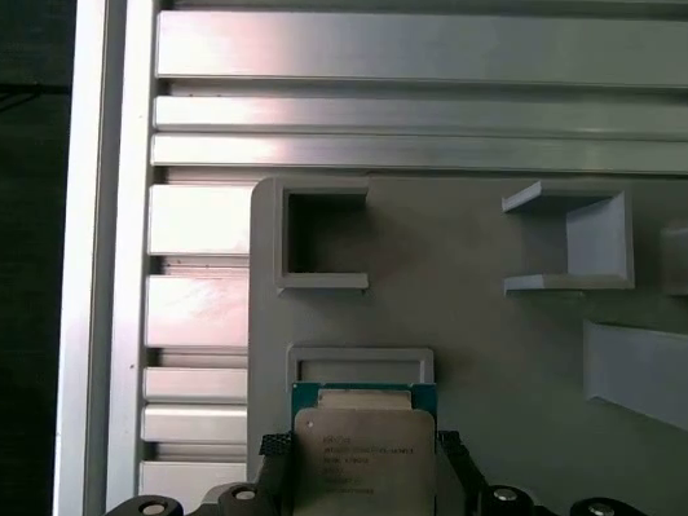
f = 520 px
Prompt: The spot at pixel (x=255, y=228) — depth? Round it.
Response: About 22 cm.

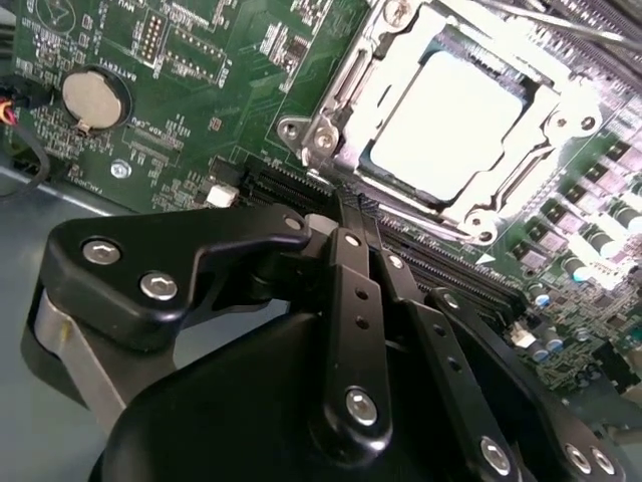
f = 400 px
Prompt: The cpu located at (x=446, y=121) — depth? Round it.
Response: About 14 cm.

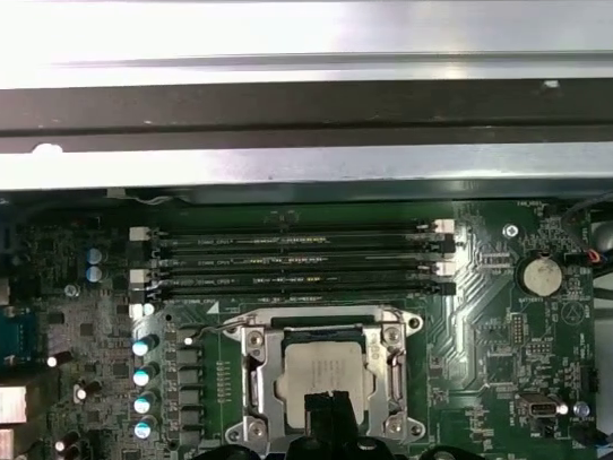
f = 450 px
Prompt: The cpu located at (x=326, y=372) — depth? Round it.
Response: About 22 cm.

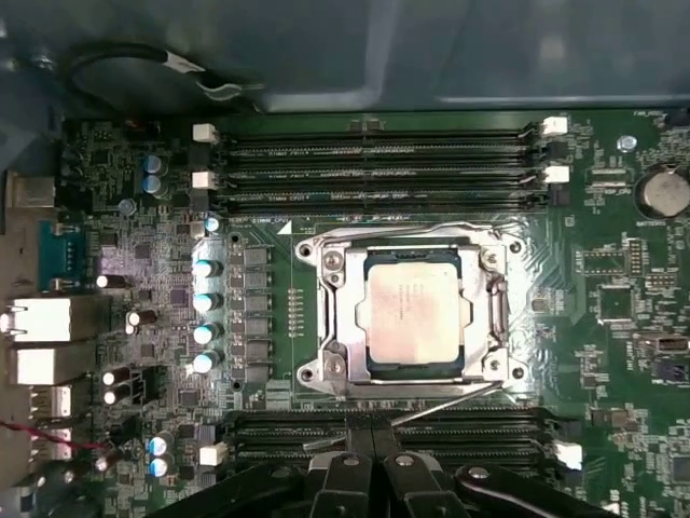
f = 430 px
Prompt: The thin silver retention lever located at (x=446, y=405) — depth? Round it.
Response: About 19 cm.

